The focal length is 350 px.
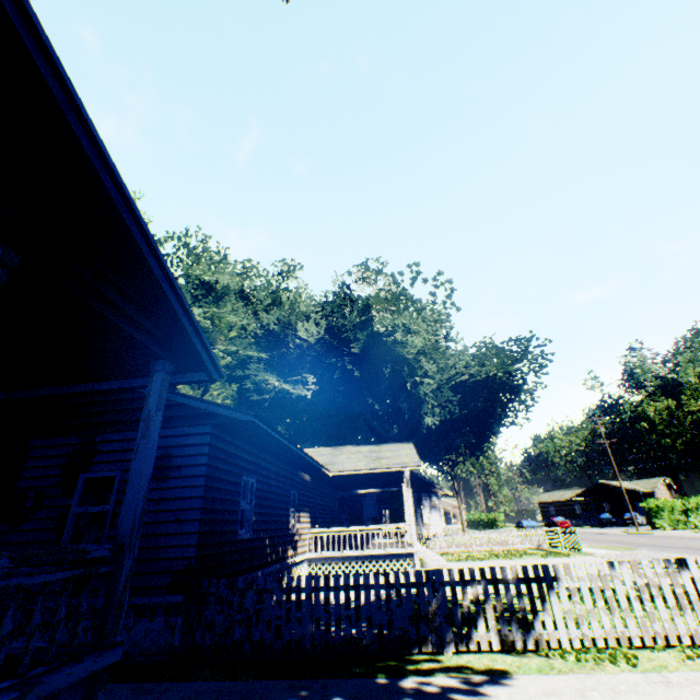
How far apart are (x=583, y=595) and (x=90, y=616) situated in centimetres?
951

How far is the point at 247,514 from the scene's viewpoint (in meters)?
10.4

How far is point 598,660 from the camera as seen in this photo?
220 inches

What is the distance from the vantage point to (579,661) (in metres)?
5.58

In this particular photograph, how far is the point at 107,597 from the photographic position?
13.0 ft

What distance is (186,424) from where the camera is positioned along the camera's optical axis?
28.0 ft

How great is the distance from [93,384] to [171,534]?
12.3ft

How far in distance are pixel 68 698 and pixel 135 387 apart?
3.76 m

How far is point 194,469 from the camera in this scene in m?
8.02

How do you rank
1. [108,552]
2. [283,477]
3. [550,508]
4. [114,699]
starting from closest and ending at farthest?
1. [108,552]
2. [114,699]
3. [283,477]
4. [550,508]

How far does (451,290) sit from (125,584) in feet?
86.4

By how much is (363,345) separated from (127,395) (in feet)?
58.1

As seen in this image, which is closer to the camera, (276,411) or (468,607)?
(468,607)

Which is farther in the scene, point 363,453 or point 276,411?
point 276,411

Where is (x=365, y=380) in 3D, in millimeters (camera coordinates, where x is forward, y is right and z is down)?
(24250, 1099, 2084)

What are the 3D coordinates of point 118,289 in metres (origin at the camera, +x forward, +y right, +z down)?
(4.43, -2.93, -0.77)

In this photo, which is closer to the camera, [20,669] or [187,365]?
[20,669]

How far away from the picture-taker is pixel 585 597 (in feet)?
20.5

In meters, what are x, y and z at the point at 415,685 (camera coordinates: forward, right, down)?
(5.09, 0.95, 4.88)

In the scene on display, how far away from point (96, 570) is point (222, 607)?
160 inches

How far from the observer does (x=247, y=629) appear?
6.65 metres

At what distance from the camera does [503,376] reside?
23.2 metres

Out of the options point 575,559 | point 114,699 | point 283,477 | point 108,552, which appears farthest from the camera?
point 575,559
